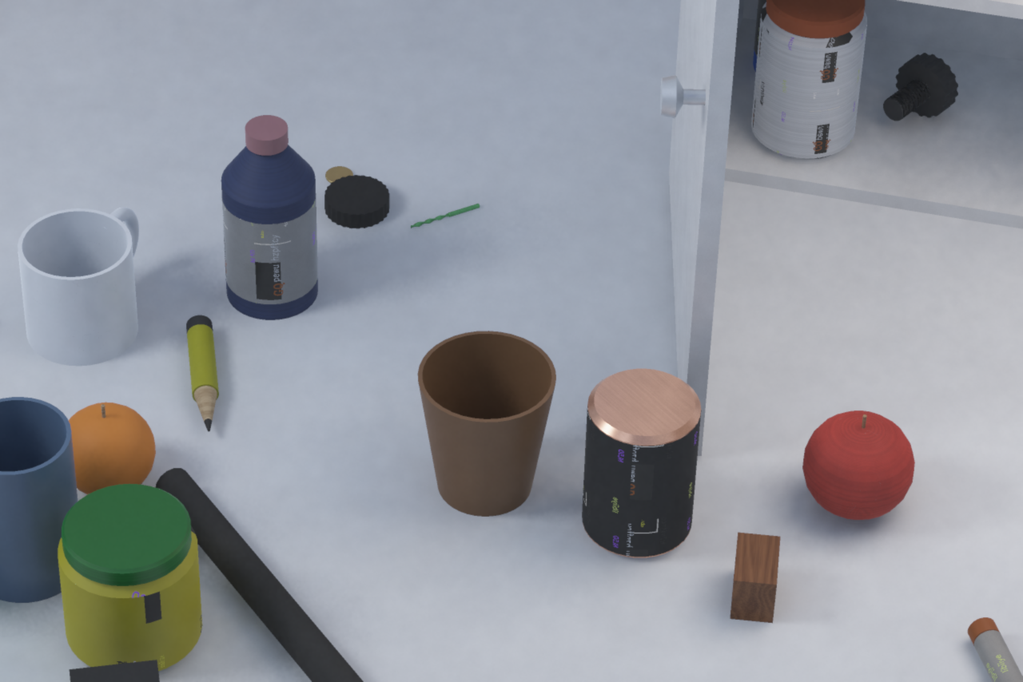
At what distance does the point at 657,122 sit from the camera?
2.462 m

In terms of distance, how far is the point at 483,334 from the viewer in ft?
6.933

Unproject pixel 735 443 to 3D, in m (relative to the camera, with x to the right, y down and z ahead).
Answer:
(0.155, 0.071, 2.181)

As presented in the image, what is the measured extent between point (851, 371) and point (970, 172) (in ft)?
0.808

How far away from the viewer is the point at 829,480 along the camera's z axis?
6.850ft

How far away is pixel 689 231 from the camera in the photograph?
2.135 metres

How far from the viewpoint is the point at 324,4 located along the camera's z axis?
8.448ft

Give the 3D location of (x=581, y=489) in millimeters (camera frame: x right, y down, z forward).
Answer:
(48, 101, 2142)

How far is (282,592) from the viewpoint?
79.81 inches

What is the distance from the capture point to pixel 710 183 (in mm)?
2012

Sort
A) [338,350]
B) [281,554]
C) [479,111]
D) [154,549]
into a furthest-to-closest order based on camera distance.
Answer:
[479,111] → [338,350] → [281,554] → [154,549]

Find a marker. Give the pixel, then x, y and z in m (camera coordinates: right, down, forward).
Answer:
(202,366), at (-0.216, 0.018, 2.202)

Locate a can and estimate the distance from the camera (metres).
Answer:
(640, 462), 2.032 metres

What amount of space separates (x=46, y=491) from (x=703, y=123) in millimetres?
479

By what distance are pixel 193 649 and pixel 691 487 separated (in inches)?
13.52

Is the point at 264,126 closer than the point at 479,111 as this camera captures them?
Yes

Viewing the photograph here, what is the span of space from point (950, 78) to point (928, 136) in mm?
48

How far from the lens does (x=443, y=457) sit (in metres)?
2.092

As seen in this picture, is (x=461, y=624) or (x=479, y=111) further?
(x=479, y=111)
